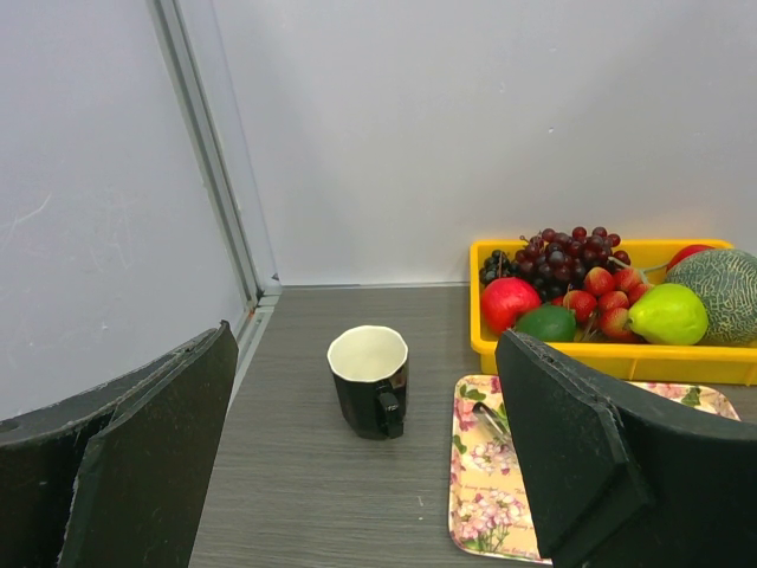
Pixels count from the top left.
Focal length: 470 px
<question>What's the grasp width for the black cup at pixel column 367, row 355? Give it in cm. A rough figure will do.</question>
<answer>Around 7 cm across.</answer>
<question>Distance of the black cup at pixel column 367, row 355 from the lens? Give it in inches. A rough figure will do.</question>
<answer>About 20 in.</answer>
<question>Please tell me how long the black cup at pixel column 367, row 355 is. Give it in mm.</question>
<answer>121 mm.</answer>
